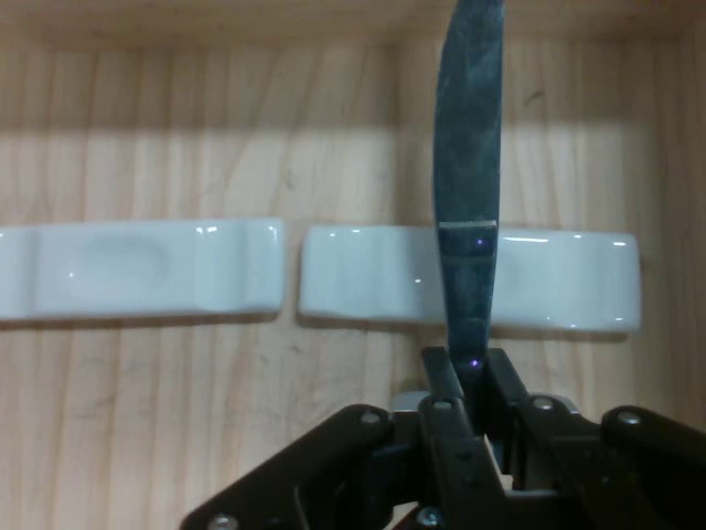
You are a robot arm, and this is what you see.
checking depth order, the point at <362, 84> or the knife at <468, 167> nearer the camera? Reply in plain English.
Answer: The knife at <468, 167>, it seems.
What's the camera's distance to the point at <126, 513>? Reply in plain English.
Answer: 23.0cm from the camera.
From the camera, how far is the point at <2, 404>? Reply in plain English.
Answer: 24.0cm or so.
